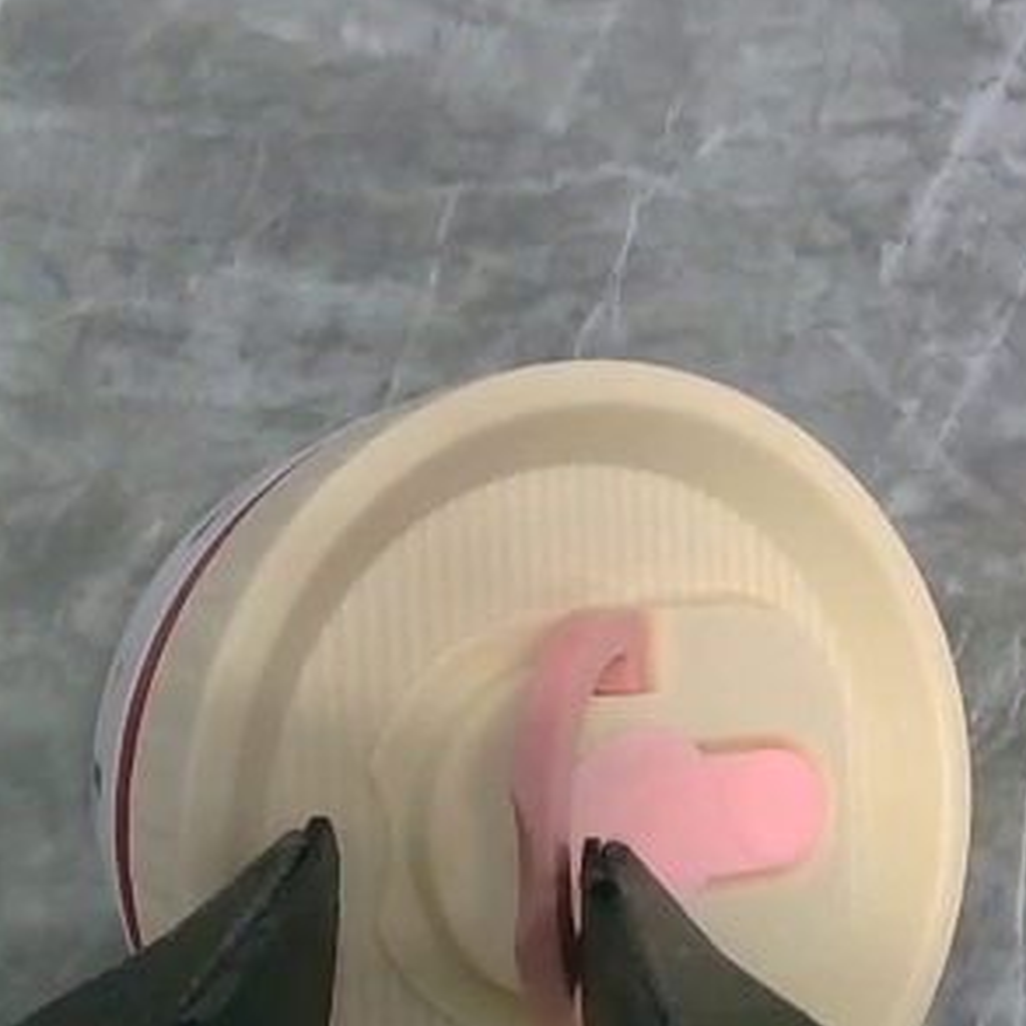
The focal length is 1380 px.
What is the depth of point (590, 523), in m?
0.174
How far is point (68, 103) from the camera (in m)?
0.200
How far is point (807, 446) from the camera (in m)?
0.181
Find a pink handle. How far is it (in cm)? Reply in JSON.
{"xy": [597, 649], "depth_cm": 16.6}
